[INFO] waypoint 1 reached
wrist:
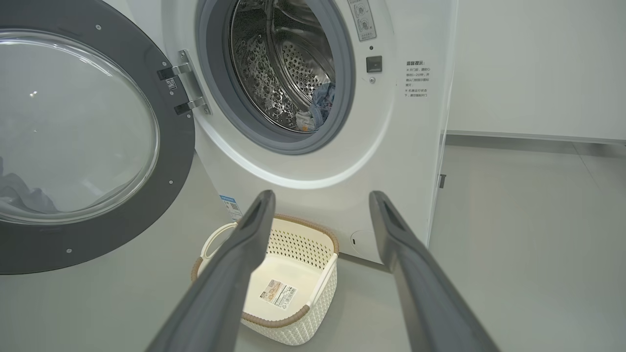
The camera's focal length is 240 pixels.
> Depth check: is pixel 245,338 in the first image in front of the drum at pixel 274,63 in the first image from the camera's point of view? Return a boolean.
true
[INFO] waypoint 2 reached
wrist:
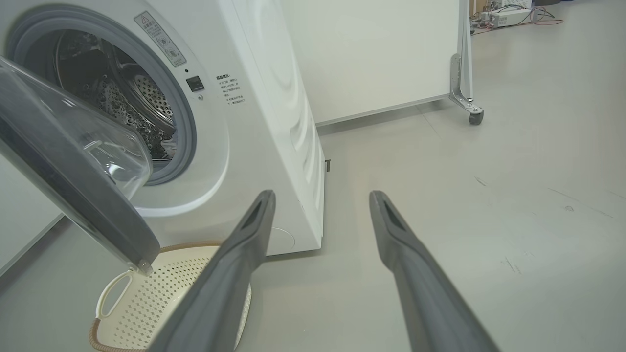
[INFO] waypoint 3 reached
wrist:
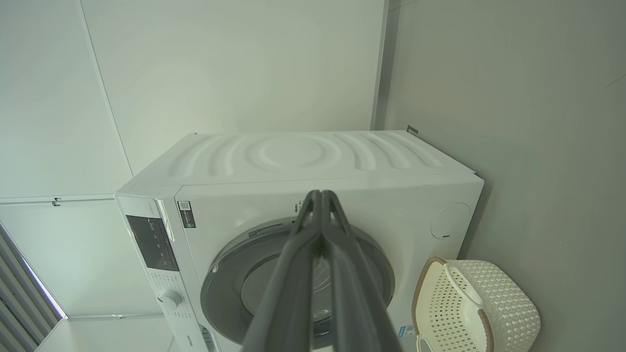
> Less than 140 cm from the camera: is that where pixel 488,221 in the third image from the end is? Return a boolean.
true
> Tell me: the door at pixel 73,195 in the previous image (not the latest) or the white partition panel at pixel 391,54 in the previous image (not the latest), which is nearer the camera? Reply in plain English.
Going with the door.
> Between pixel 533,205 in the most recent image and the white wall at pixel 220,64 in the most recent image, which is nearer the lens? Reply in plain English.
Pixel 533,205 in the most recent image, it seems.
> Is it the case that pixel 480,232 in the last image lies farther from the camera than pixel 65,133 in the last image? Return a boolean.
false
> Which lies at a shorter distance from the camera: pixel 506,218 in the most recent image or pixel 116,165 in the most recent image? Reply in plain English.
Pixel 506,218 in the most recent image is closer.
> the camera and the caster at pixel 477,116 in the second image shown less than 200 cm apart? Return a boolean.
true
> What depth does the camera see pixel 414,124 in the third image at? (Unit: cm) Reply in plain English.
Close to 78.3 cm.
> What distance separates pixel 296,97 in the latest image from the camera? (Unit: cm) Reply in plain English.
It's roughly 104.5 cm from the lens.
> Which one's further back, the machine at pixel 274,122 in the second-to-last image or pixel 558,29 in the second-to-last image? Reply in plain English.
My answer is pixel 558,29 in the second-to-last image.
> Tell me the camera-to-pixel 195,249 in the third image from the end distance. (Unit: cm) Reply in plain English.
About 74.8 cm.
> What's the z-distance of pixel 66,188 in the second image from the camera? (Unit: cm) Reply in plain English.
Depth: 20.9 cm.
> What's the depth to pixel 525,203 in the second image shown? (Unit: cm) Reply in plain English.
It's about 57.1 cm away.
